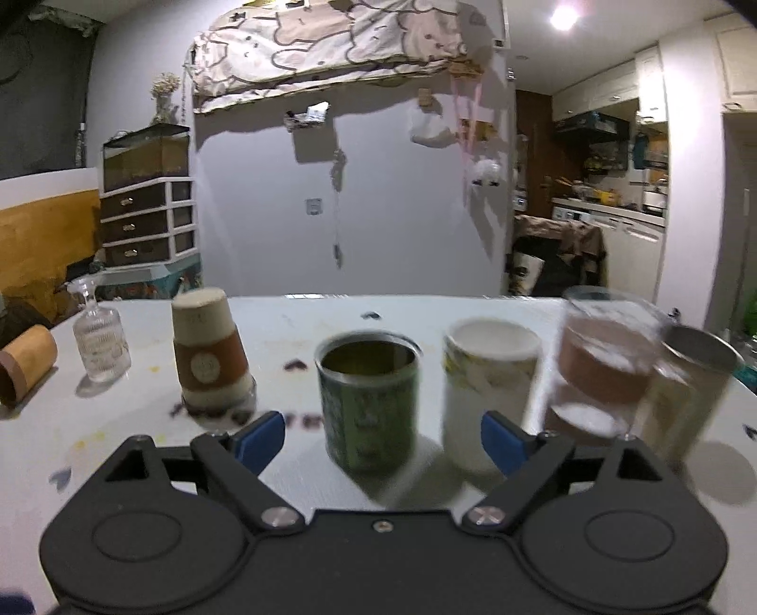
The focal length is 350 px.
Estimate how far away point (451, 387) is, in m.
0.214
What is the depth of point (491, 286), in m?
1.182
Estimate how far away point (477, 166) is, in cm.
100.9
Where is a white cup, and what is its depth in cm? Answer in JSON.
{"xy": [490, 355], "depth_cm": 19.0}
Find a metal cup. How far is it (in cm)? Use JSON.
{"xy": [379, 383], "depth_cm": 20.9}
